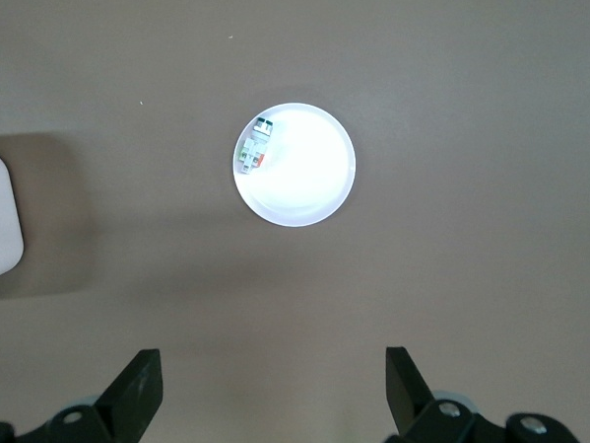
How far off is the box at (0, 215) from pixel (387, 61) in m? 0.611
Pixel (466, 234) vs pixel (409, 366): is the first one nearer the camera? No.
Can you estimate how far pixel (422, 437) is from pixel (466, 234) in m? 0.571
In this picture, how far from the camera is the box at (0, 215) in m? 0.550
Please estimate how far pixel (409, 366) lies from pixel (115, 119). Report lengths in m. 0.589
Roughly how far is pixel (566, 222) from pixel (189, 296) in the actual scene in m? 0.622
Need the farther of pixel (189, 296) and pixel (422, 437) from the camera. pixel (189, 296)
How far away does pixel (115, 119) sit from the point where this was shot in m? 0.584
